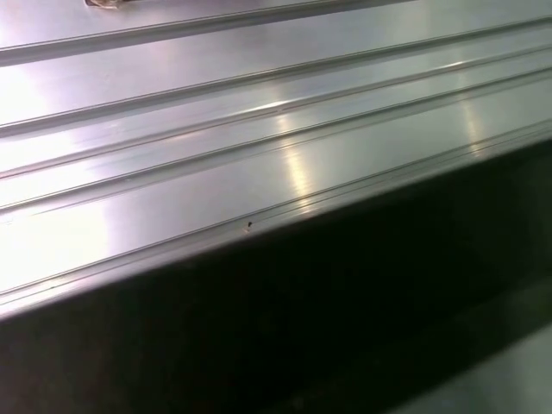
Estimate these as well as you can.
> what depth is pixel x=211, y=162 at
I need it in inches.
7.5 in.
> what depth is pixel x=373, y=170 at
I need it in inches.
8.2 in.
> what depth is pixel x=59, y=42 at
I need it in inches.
7.1 in.
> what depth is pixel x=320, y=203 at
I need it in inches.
7.6 in.
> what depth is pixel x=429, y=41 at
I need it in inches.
9.3 in.
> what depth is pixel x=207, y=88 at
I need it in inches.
7.7 in.
